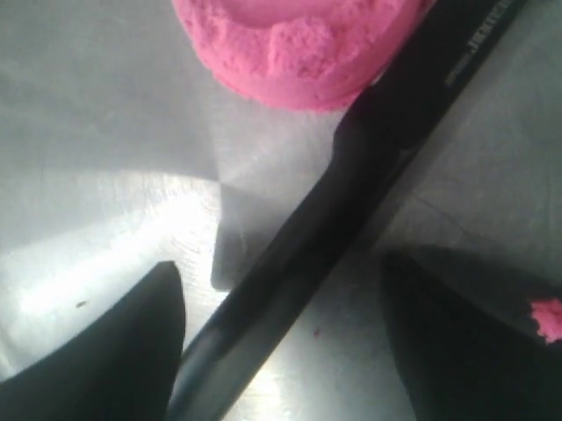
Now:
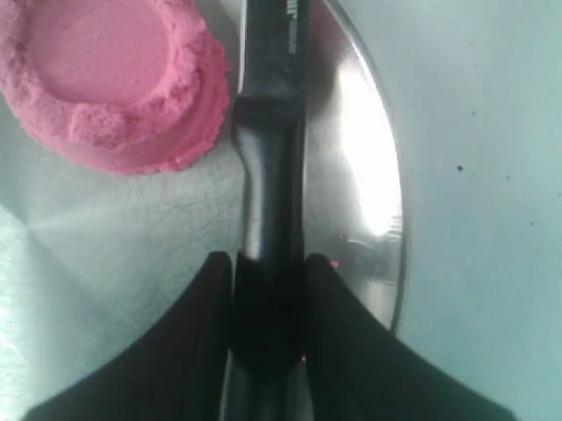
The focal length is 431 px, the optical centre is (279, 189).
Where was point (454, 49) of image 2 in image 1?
out of view
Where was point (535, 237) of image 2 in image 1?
out of view
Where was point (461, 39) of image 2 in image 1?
out of view
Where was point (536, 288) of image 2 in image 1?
out of view
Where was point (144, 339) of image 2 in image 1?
on the gripper
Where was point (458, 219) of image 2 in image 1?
out of view
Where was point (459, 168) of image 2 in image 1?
out of view
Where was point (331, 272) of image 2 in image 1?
on the gripper
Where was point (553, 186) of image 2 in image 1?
out of view
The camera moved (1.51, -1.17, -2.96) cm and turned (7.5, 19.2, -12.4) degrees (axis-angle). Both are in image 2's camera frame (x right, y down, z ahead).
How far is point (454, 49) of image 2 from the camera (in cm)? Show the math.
In image 1: out of view, so can't triangulate
Estimated depth ≈ 19.4 cm
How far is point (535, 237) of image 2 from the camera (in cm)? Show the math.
In image 1: out of view, so can't triangulate
Estimated depth ≈ 18.7 cm
